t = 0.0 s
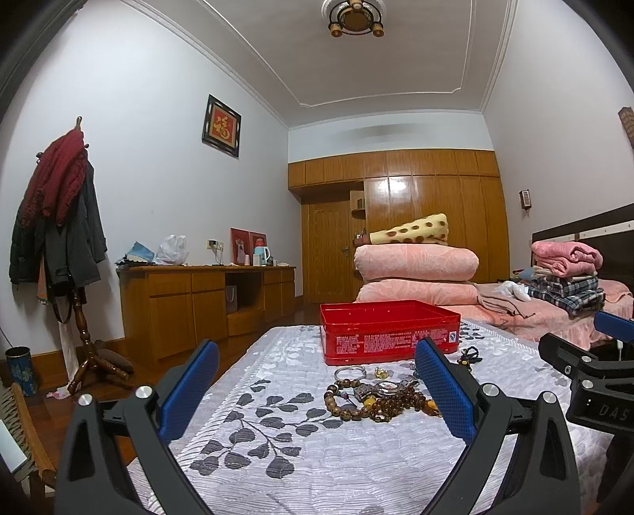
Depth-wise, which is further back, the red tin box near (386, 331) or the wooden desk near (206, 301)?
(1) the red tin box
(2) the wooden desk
(2)
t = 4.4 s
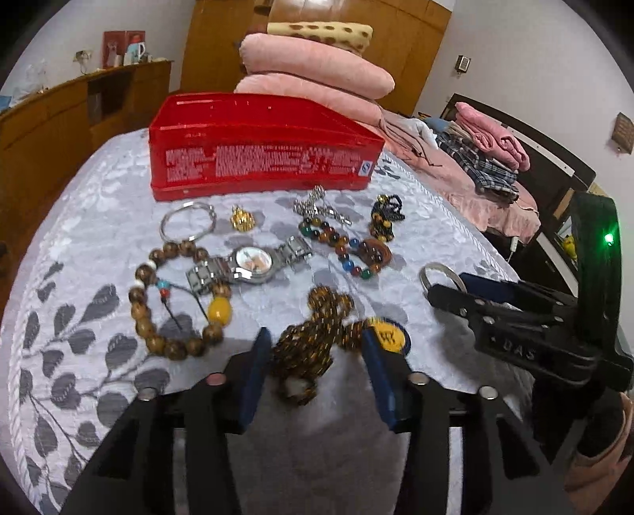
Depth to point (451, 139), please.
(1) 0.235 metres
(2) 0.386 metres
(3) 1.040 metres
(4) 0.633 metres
(3)
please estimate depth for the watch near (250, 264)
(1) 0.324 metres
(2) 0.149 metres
(2)
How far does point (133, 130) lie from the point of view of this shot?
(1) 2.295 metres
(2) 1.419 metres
(2)
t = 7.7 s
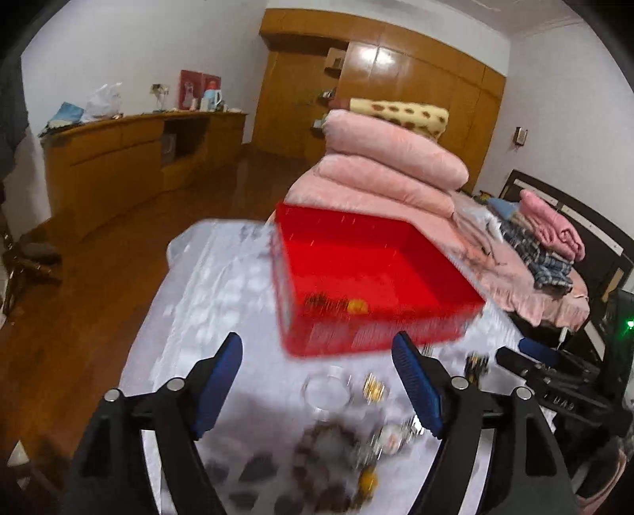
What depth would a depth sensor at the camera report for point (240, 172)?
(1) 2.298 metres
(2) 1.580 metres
(1)
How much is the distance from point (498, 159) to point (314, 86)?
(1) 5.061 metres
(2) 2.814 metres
(2)
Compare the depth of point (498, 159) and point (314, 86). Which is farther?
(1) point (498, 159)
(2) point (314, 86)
(2)
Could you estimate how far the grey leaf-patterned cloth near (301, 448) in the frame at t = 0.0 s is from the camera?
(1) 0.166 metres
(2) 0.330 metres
(1)
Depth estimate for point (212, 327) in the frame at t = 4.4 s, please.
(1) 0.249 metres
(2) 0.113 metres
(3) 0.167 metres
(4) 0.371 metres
(2)
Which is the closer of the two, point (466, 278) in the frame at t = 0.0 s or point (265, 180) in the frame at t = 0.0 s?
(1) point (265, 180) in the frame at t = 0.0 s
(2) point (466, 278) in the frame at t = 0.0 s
(2)
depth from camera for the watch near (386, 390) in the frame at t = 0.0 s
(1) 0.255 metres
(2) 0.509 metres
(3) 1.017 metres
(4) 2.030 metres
(1)
